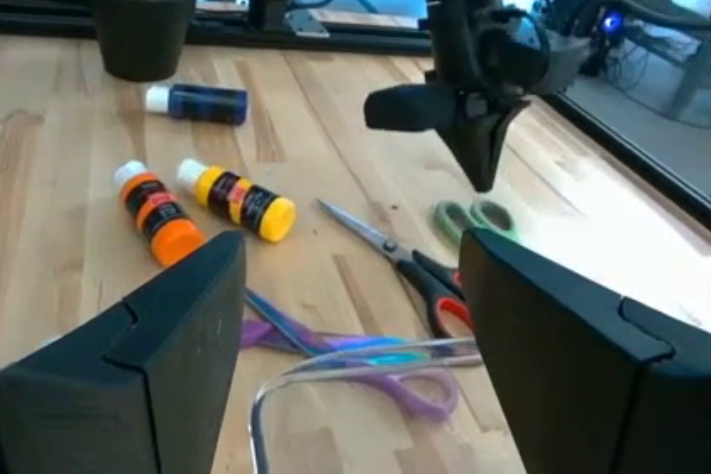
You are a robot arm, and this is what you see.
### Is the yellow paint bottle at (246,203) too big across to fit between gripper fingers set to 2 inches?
no

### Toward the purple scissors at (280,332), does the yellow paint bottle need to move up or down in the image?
down

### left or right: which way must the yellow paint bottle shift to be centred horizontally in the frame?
right

